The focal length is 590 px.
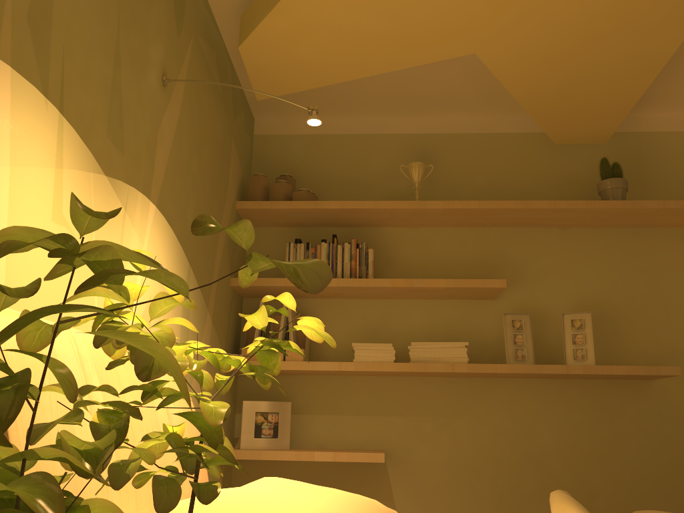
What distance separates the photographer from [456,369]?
107 inches

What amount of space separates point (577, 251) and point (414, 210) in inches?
36.6

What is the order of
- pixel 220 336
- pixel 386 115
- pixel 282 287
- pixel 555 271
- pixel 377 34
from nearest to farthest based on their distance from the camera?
pixel 377 34
pixel 220 336
pixel 282 287
pixel 555 271
pixel 386 115

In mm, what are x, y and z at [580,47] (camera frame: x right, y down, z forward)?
(945, -829, 2344)

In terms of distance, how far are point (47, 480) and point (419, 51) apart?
91.2 inches

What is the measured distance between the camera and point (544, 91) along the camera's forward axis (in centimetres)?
266

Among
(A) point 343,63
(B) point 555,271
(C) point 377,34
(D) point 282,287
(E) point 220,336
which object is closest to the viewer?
(C) point 377,34

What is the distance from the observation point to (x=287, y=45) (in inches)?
93.2

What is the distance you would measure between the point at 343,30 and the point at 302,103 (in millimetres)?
1031

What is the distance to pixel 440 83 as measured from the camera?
306 centimetres

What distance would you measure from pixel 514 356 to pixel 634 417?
27.1 inches

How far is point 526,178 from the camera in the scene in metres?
3.27

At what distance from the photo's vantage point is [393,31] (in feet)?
7.45

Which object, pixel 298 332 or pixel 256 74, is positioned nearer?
pixel 256 74

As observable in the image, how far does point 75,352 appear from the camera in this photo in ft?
4.00

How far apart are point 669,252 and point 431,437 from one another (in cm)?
158

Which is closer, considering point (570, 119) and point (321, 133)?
point (570, 119)

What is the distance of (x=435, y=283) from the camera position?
2.84 m

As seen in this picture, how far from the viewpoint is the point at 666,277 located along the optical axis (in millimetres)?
3086

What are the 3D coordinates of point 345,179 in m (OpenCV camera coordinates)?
(0.02, -0.43, 3.33)

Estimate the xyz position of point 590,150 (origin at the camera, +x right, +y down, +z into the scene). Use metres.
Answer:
(1.39, -0.59, 3.30)

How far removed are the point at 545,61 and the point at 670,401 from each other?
5.82 ft

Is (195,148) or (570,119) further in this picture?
(570,119)
